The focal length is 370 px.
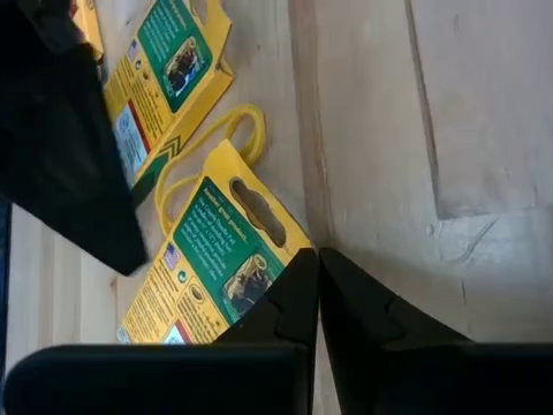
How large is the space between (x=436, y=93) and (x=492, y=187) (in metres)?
0.03

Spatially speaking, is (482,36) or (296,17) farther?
(296,17)

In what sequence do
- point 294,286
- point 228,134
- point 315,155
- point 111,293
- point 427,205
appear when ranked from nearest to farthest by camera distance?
1. point 294,286
2. point 427,205
3. point 315,155
4. point 228,134
5. point 111,293

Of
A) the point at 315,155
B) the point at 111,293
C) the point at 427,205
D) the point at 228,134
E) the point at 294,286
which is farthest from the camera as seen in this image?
the point at 111,293

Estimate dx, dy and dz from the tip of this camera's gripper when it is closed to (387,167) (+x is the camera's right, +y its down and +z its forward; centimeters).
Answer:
(1.9, -3.0, 0.3)

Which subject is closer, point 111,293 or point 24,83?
point 24,83

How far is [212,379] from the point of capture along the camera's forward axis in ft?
0.11

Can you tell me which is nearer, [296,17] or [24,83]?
[24,83]

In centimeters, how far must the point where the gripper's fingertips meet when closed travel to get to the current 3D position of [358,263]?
1.3

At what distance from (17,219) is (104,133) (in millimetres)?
270

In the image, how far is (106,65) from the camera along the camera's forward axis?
0.24 metres

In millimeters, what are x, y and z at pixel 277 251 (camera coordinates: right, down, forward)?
(0, 15, 126)

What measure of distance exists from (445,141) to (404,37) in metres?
0.04

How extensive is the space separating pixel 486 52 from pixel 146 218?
0.16 metres

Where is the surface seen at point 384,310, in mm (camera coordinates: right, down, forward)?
(20, 19, 69)

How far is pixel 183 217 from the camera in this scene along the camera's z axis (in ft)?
0.51

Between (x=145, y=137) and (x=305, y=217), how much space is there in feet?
0.32

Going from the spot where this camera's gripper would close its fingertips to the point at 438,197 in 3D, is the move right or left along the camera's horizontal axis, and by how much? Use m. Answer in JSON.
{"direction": "right", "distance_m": 0.030}

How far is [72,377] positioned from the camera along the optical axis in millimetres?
34

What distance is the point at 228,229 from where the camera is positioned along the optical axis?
0.455ft

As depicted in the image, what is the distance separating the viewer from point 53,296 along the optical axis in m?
0.26

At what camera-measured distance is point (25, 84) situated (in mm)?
103

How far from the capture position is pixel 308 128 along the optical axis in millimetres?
132

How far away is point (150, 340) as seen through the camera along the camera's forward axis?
166mm

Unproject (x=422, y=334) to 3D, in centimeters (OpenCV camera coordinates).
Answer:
(2.4, 2.1, 6.0)

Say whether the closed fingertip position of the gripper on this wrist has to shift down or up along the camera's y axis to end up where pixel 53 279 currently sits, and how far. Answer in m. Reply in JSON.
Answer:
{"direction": "down", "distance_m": 0.032}
